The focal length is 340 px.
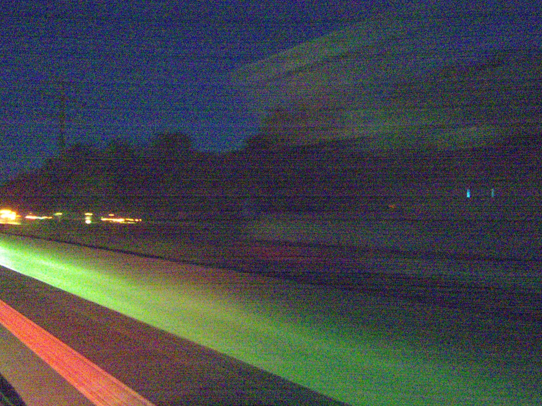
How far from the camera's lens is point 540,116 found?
22636 millimetres

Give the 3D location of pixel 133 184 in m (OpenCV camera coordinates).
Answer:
(-21.19, -2.78, 51.06)

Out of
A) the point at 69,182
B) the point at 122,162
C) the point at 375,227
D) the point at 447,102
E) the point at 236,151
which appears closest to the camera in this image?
the point at 447,102

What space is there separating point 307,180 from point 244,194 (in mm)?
7811

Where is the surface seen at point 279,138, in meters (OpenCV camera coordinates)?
(0.94, -7.13, 38.26)

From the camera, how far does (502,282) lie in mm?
2633

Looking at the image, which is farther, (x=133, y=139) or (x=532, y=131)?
(x=133, y=139)

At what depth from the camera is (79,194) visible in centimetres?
5475

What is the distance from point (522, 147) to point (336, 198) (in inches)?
492

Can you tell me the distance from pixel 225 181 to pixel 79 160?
43.6 metres

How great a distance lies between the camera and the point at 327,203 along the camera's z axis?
2715 cm

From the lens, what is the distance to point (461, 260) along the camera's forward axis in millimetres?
2797

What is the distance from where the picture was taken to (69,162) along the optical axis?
222 feet

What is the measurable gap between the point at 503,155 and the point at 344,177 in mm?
10644

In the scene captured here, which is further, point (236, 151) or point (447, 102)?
point (236, 151)

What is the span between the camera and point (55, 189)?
2891 inches

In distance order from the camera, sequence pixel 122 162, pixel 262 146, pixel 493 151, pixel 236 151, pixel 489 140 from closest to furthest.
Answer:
pixel 489 140 < pixel 493 151 < pixel 262 146 < pixel 236 151 < pixel 122 162

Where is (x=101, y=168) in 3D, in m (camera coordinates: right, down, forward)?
(-30.44, -5.99, 59.25)

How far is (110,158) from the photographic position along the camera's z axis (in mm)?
56334

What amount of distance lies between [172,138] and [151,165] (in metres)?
7.90

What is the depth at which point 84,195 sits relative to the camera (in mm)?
51854

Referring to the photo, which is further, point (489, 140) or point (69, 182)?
point (69, 182)

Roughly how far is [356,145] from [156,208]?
1068 inches
